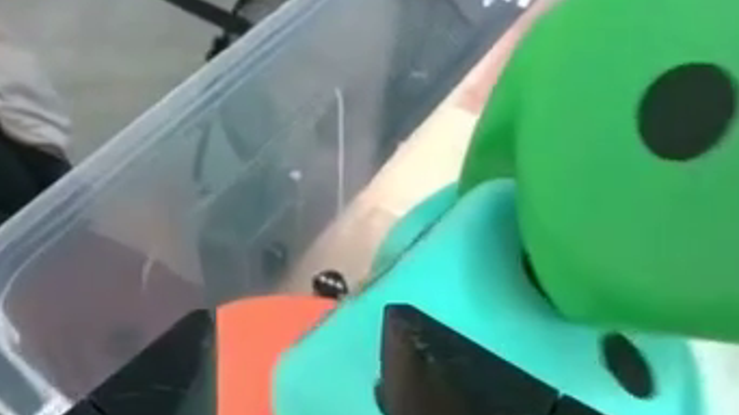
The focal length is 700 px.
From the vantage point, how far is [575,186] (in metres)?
0.14

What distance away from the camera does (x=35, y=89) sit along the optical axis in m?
0.74

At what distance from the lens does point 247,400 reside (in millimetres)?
224

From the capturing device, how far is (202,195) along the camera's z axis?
0.829 feet

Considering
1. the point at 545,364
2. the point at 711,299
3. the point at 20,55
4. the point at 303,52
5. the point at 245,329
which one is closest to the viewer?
the point at 711,299

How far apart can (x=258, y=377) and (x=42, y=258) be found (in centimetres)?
8.2

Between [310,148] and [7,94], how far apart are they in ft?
1.78

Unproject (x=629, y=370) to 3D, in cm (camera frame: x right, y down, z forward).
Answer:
(6.0, 3.9, 17.7)

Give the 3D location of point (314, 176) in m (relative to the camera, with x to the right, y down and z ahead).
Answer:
(-0.026, -0.015, 0.330)

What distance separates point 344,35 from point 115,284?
0.466 feet

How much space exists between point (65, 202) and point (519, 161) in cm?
12.5

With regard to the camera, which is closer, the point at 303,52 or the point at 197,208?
the point at 197,208

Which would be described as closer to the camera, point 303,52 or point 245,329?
point 245,329

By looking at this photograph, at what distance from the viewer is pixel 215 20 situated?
1.84 metres

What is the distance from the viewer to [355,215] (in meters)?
0.39

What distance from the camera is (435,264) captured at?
0.16 m

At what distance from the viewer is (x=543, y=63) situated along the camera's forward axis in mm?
155
